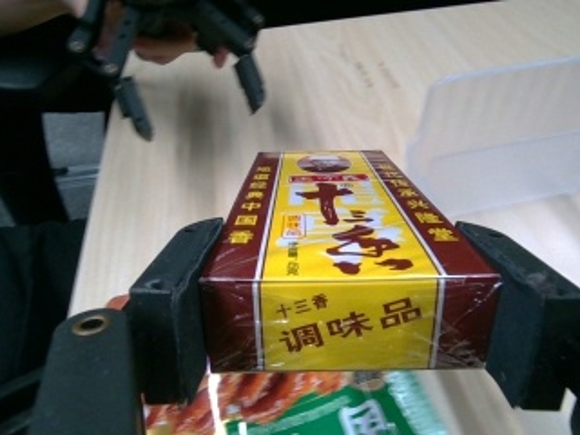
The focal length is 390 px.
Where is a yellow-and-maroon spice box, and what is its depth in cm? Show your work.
Position in the image: (348, 285)
Opposite edges: (208, 263), (478, 257)
Apparent size = sqrt((478 - 208)**2 + (263 - 257)**2) = 270 px
True size ~ 5.7 cm
Depth = focal length * true size / apparent size = 390 * 5.7 / 270 = 8.2 cm
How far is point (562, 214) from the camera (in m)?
0.29
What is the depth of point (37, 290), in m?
0.32
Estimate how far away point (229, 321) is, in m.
0.08
